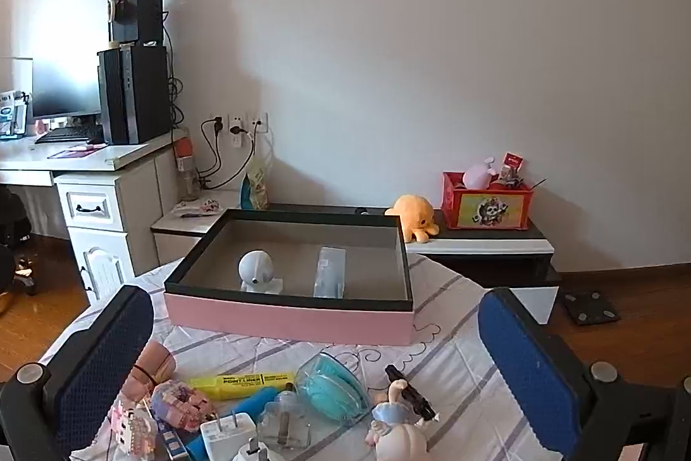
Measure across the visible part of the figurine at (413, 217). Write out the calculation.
Real size ≈ 17.8 cm
Edges: (399, 197), (429, 238)
Size in the image = √((429 − 399)² + (238 − 197)²) = 51 px
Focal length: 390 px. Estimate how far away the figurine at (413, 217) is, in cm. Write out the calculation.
Depth = focal length × real size / size in the image = 390 × 17.8 / 51 = 136.1 cm
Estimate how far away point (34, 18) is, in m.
1.614
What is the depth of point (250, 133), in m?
1.601
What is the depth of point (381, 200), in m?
1.608
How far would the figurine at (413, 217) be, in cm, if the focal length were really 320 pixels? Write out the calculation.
Depth = focal length × real size / size in the image = 320 × 17.8 / 51 = 111.7 cm
